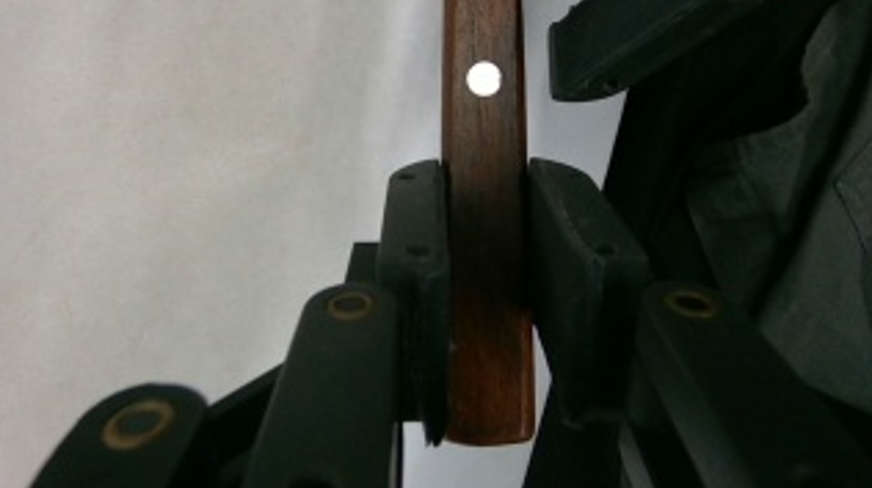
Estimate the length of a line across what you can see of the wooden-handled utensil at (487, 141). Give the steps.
Real span ≈ 1.2 cm
Edge pixels: (442, 142), (525, 141)
Span in pixels = sqrt((525 - 442)^2 + (142 - 141)^2) = 83 px
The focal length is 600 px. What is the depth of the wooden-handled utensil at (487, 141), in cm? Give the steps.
Depth = focal length * real span / span in pixels = 600 * 1.2 / 83 = 8.7 cm
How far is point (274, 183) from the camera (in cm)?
14.9
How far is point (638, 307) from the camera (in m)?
0.07
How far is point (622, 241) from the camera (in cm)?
7.2
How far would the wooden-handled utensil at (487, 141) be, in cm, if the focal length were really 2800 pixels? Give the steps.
Depth = focal length * real span / span in pixels = 2800 * 1.2 / 83 = 40.5 cm
